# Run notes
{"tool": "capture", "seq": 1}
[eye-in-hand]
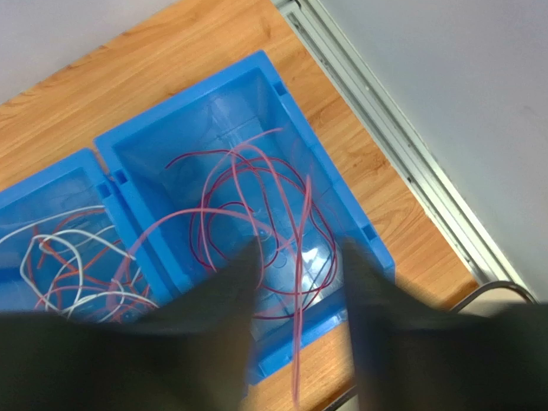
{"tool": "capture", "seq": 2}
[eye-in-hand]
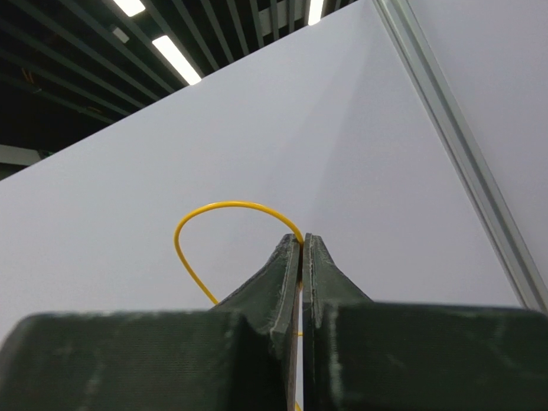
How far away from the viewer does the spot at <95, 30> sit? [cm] 190.2 centimeters.
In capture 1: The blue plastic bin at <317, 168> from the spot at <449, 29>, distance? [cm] 16.6 centimeters.
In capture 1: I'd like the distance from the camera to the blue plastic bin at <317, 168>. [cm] 31.8 centimeters.
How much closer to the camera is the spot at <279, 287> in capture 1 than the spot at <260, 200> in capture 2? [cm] 11.5 centimeters.
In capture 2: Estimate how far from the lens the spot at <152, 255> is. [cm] 52.8 centimeters.
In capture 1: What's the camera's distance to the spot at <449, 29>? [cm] 31.5 centimeters.
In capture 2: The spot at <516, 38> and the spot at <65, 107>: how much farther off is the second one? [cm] 200.0 centimeters.
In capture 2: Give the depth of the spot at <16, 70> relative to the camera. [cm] 199.1 centimeters.
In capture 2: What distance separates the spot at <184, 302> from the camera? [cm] 53.1 centimeters.
